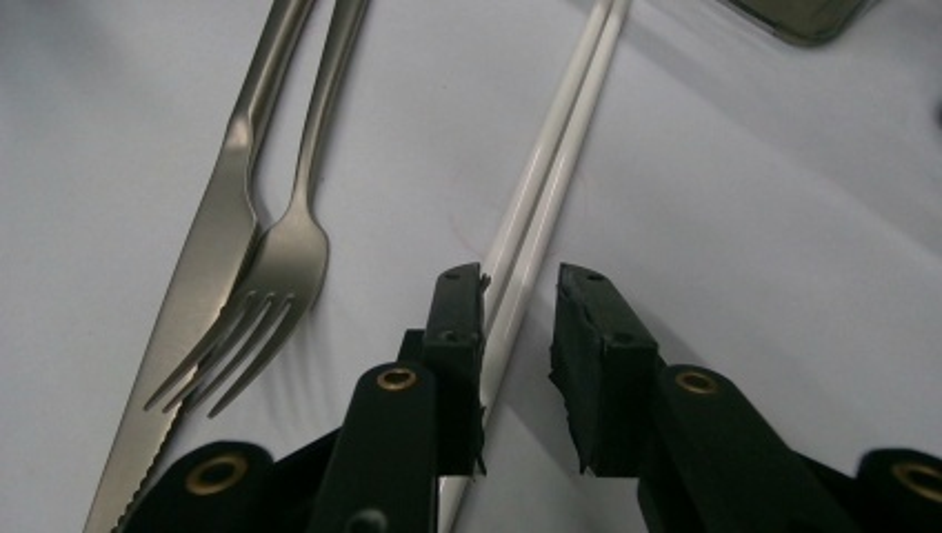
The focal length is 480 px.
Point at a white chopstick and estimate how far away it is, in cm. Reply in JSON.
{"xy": [527, 225], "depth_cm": 13.0}
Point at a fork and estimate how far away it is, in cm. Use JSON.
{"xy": [272, 296], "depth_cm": 13.1}
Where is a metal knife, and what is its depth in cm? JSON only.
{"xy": [223, 232], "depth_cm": 14.0}
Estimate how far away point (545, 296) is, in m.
0.122
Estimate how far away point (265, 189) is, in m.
0.147
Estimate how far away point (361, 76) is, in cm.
15.7
